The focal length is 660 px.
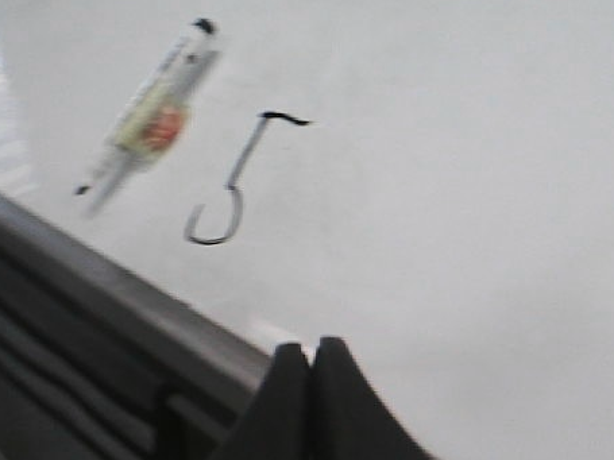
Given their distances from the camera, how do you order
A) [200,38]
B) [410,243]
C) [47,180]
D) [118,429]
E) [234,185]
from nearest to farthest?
[410,243] → [234,185] → [200,38] → [47,180] → [118,429]

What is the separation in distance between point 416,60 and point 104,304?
0.23m

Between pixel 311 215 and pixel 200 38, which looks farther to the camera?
pixel 200 38

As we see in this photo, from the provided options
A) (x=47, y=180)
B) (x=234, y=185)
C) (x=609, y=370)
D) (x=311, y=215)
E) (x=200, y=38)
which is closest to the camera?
(x=609, y=370)

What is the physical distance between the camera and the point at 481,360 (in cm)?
27.6

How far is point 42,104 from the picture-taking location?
504 millimetres

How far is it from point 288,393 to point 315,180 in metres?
0.26

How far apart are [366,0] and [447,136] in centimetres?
10.5

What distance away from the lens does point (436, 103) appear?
32.4 cm

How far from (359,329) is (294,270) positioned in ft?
0.16

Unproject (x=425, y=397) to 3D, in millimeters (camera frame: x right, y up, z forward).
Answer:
(50, -71, 282)

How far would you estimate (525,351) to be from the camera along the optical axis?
0.881 feet

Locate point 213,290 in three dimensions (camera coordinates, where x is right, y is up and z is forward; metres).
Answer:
(-0.050, -0.033, 0.357)

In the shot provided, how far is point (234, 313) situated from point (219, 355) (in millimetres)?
23

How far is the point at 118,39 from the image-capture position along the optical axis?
481 mm

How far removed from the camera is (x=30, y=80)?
1.724ft

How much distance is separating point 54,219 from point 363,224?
0.765 ft

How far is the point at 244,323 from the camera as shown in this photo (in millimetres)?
339

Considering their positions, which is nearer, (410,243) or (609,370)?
(609,370)

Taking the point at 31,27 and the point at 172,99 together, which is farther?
the point at 31,27

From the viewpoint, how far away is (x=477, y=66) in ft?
1.05

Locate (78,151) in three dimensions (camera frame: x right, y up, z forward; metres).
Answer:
(-0.158, 0.054, 0.460)

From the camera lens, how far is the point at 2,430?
0.80m
